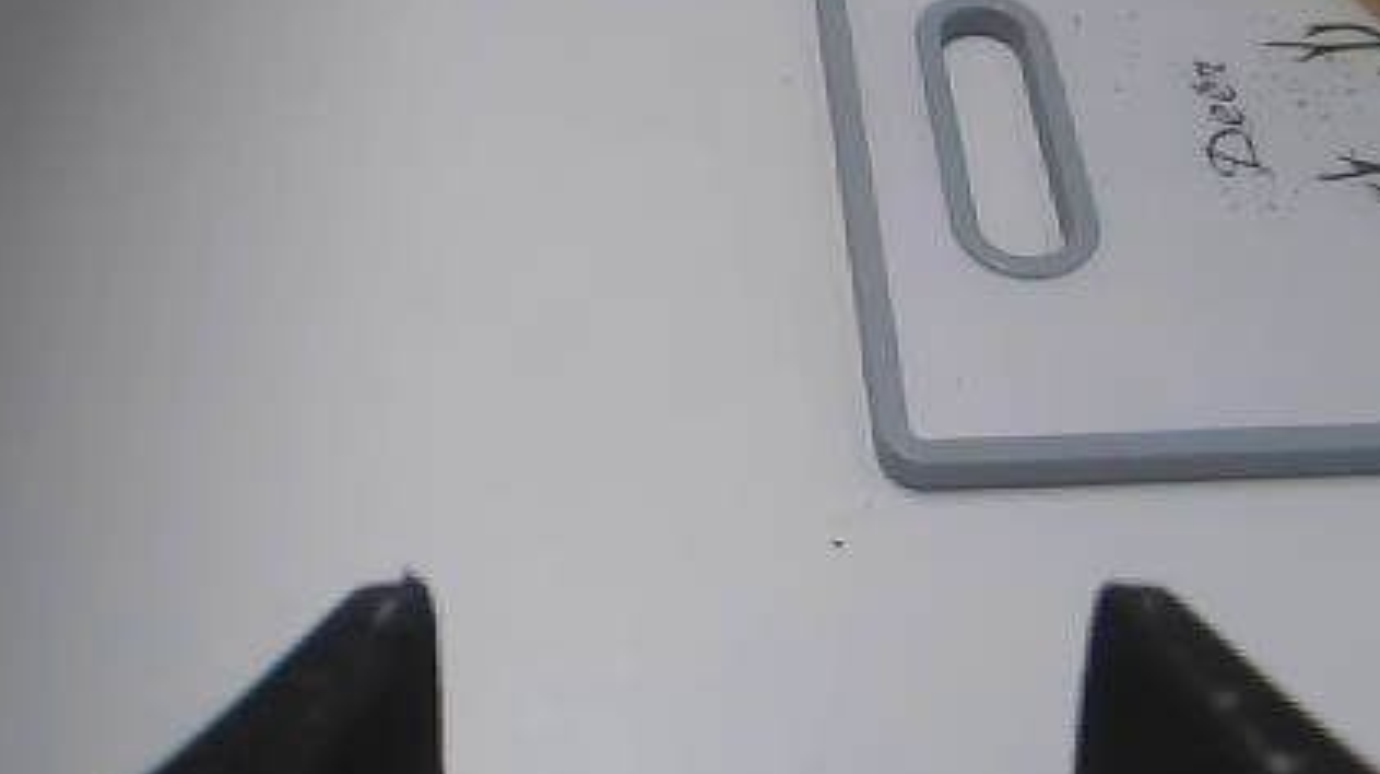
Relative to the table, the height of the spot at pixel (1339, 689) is 0.0 cm.
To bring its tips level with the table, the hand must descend 22.2 cm.
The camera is 33.6 cm above the table.
